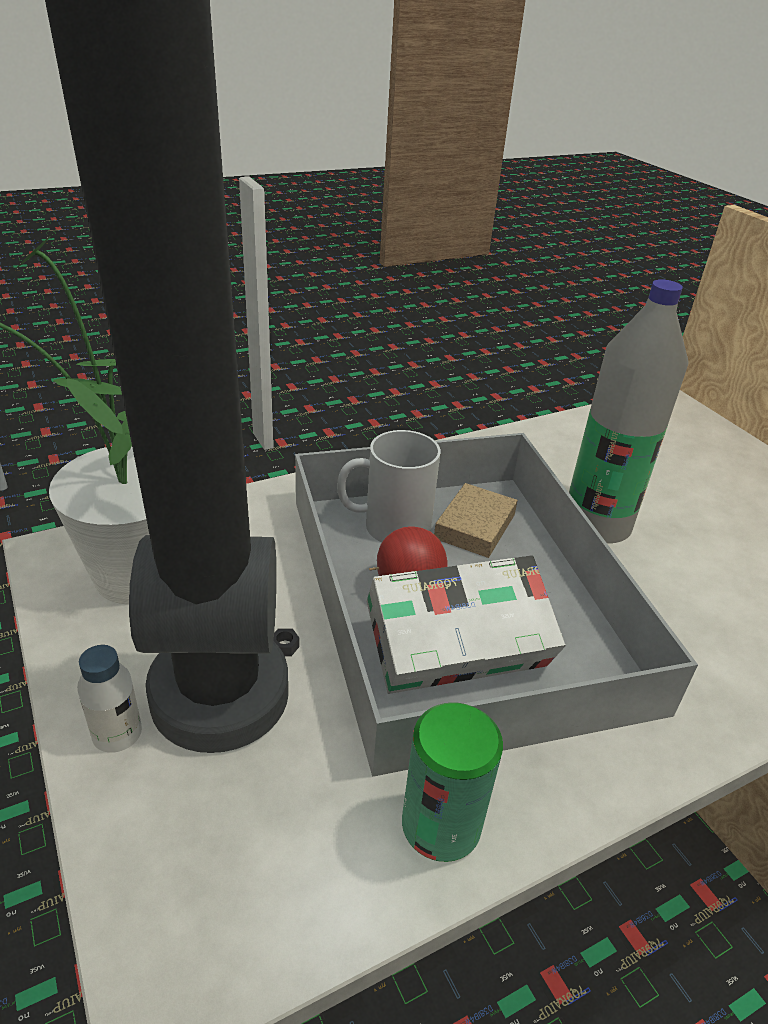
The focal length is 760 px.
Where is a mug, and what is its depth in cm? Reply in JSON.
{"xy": [396, 485], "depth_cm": 84.7}
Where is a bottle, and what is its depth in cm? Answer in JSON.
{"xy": [630, 414], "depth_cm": 82.3}
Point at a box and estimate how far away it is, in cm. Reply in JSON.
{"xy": [475, 520], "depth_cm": 90.7}
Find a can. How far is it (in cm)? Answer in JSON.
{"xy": [450, 780], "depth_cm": 53.0}
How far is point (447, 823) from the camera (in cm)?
56.2
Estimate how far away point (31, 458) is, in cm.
229.3
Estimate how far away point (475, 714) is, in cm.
56.7
